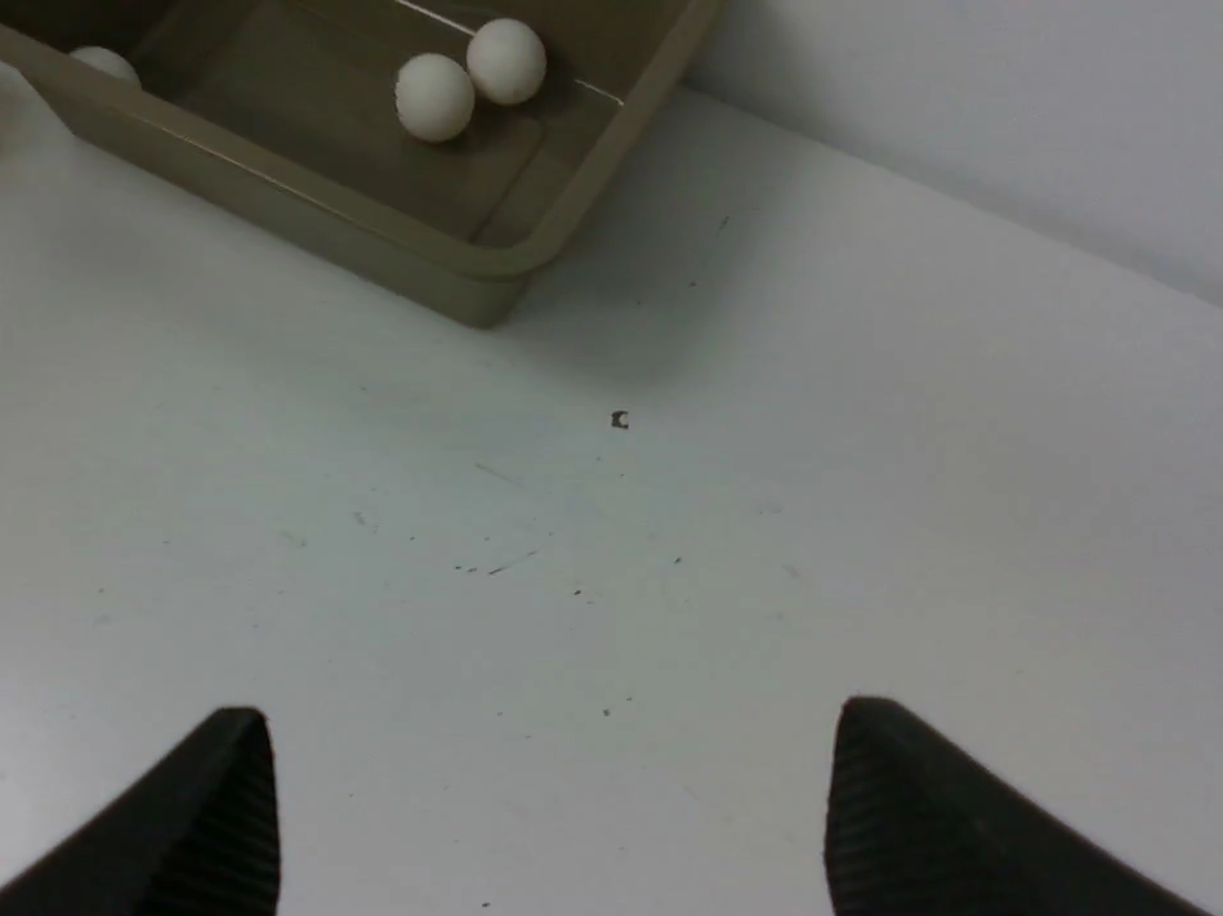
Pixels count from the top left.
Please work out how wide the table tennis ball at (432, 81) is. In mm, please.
38 mm.
